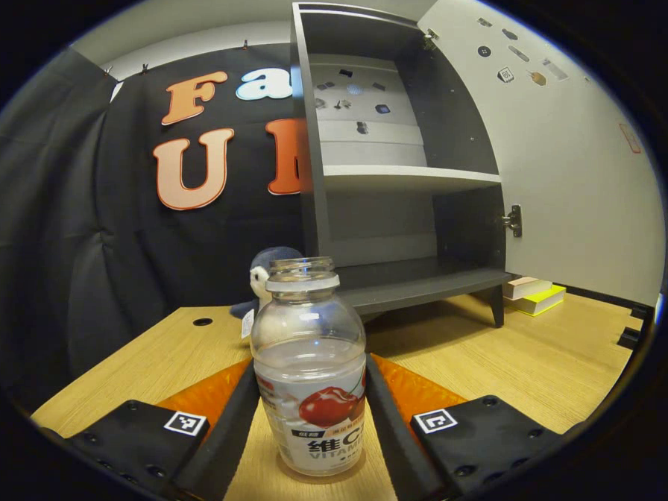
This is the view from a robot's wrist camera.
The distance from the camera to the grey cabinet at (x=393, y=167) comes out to 30.2 cm.
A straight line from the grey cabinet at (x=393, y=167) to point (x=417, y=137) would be 41.8 cm long.
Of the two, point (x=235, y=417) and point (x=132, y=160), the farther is point (x=132, y=160).
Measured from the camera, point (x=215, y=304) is 73.1 cm away.
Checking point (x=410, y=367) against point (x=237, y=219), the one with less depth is point (x=410, y=367).
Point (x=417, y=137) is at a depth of 59.6 cm.
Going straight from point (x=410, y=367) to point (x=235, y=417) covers 32.9 cm.
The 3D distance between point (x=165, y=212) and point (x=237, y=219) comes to 27.9 cm.
